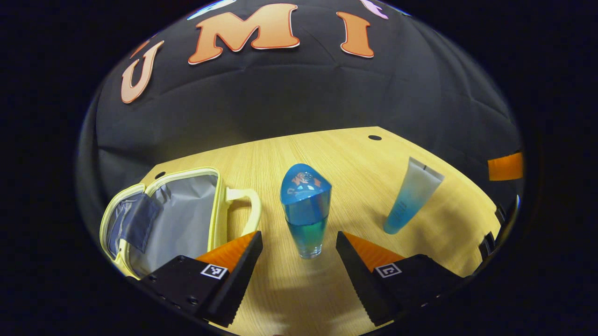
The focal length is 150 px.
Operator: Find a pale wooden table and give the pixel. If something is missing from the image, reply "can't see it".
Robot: (336, 154)
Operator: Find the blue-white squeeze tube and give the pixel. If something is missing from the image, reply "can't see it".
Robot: (410, 196)
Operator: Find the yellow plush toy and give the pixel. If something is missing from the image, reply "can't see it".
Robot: can't see it
